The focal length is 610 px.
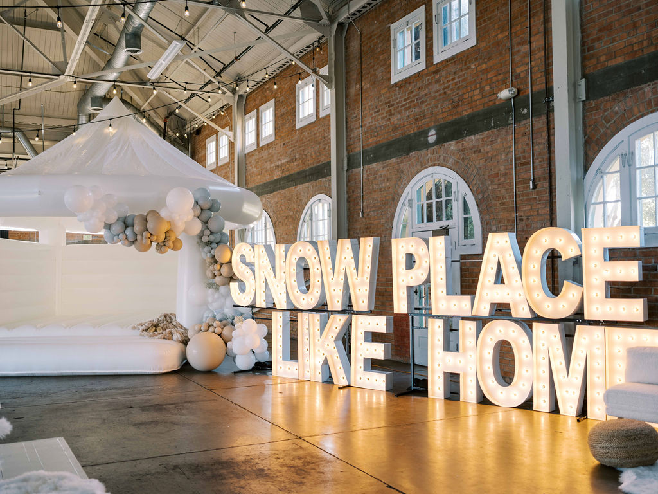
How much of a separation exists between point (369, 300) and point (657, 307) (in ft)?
8.78

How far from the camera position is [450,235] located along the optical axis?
7.79 metres

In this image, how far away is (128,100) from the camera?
16.9 meters

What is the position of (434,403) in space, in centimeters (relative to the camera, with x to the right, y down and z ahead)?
(98, 146, 566)

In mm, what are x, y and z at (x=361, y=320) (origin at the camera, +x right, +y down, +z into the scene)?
(338, 759, 6320)

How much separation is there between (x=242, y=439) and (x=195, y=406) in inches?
49.2

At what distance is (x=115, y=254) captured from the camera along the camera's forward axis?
32.2ft

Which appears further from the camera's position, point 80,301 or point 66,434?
point 80,301

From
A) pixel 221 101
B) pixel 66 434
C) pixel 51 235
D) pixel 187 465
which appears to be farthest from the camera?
pixel 221 101

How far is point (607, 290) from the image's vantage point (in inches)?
194

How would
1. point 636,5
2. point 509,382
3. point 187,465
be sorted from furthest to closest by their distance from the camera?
1. point 509,382
2. point 636,5
3. point 187,465

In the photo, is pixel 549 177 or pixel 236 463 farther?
pixel 549 177

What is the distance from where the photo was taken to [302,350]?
6902 millimetres

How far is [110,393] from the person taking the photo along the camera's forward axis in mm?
6148

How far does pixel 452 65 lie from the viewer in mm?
7688

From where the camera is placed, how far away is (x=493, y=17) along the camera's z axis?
7.09m

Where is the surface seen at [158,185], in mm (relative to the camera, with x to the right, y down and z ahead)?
(-2013, -724, 7168)

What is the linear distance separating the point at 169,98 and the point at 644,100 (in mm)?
12821

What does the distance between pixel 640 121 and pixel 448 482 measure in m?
3.92

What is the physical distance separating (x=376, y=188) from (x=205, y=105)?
321 inches

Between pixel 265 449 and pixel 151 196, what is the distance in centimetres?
389

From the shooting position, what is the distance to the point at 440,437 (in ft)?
14.7

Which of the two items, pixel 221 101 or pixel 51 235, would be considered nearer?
pixel 51 235
